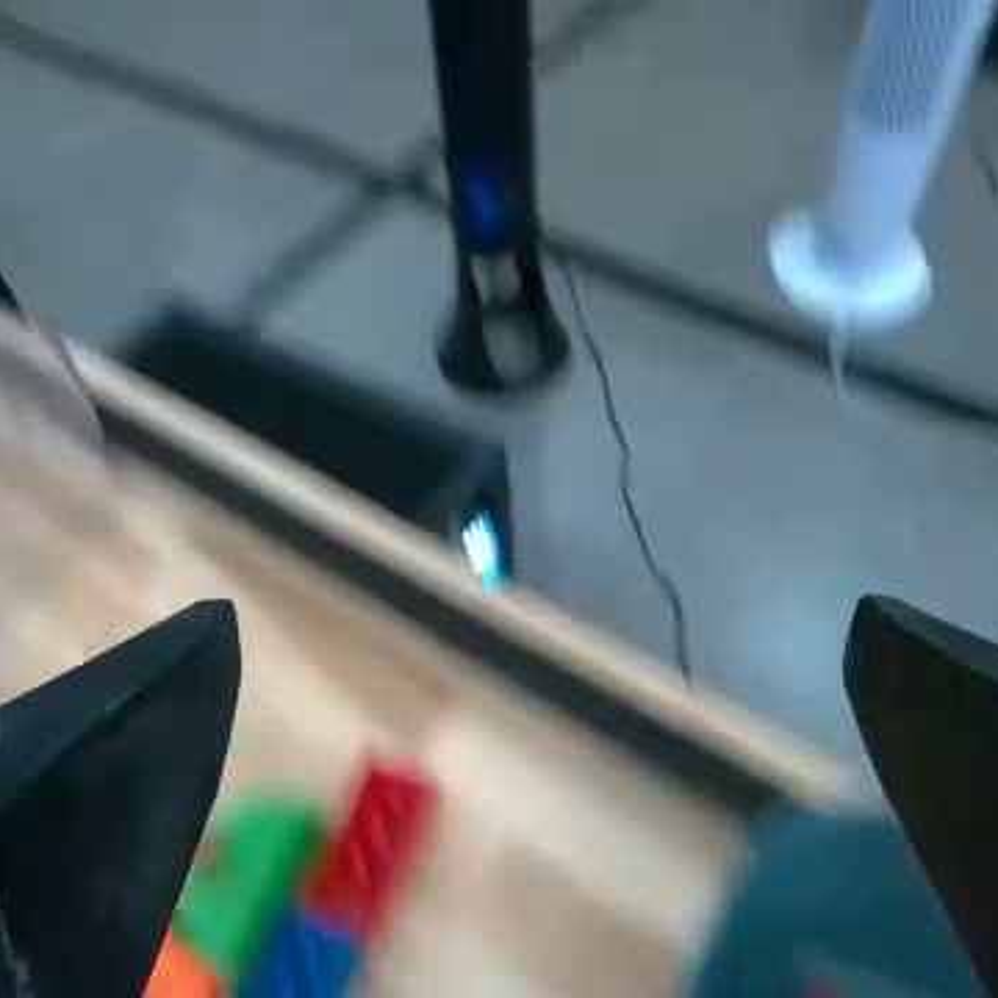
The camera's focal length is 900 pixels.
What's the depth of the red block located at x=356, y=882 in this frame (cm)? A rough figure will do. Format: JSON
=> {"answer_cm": 34}
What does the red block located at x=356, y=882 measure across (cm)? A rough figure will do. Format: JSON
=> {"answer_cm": 3}
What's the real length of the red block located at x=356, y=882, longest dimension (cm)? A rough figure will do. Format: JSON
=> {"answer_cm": 6}
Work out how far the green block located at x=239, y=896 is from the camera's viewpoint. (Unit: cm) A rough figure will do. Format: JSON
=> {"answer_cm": 33}
